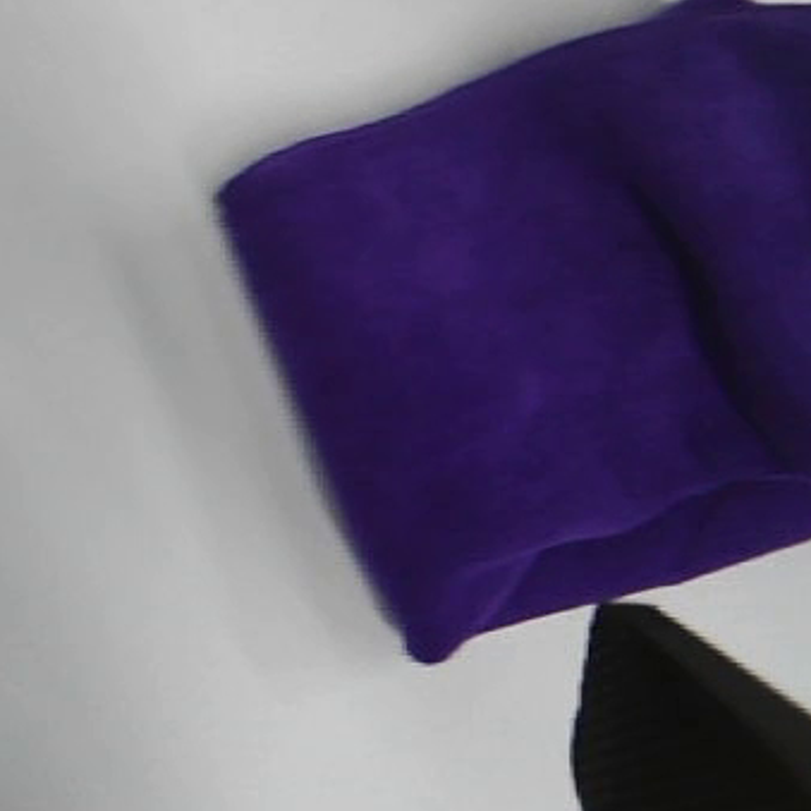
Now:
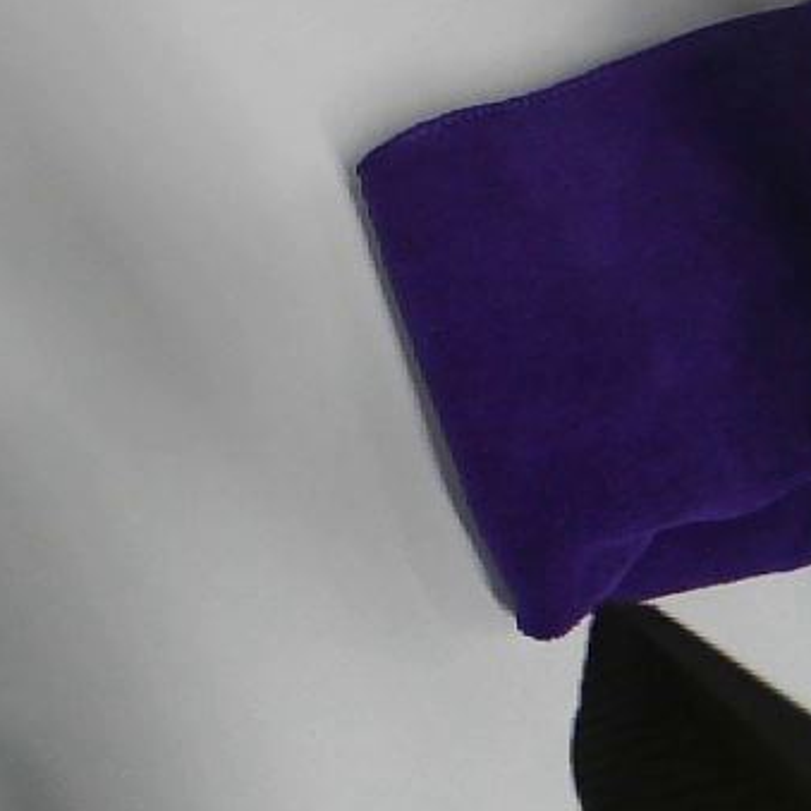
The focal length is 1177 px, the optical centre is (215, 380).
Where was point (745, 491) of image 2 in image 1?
[620, 503]
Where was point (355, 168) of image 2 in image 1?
[216, 197]
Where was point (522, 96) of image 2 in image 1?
[380, 123]
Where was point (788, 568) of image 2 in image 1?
[675, 581]
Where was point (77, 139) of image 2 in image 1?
out of view
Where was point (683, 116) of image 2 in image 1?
[539, 135]
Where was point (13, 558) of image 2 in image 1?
out of view
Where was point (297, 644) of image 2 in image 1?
[180, 685]
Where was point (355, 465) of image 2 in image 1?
[230, 499]
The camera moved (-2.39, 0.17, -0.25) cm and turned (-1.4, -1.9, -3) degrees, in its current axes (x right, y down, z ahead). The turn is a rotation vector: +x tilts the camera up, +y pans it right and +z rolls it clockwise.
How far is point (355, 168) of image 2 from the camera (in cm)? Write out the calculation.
Same point in image 1: (216, 197)
Lens distortion: small
With the camera's turn undone = (216, 197) rotated by (1.4, 1.9, 3) degrees = (265, 169)
Shift in x = 265 - 355 = -90 px
Pixels from centre = 265 - 215 = 50 px
Depth = (focal length * move right - pixels from centre * move ahead) / shift = (1177 * (-2.39) - 50 * (-0.25)) / (-90) = (-2813.03 - (-12.5)) / (-90) = -2800.53 / (-90) = 31.1 cm
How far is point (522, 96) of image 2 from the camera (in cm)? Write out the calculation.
Same point in image 1: (380, 123)
Lens distortion: small
With the camera's turn undone = (380, 123) rotated by (1.4, 1.9, 3) degrees = (435, 101)
Shift in x = 435 - 522 = -87 px
Pixels from centre = 435 - 215 = 220 px
Depth = (focal length * move right - pixels from centre * move ahead) / shift = (1177 * (-2.39) - 220 * (-0.25)) / (-87) = (-2813.03 - (-55)) / (-87) = -2758.03 / (-87) = 31.7 cm
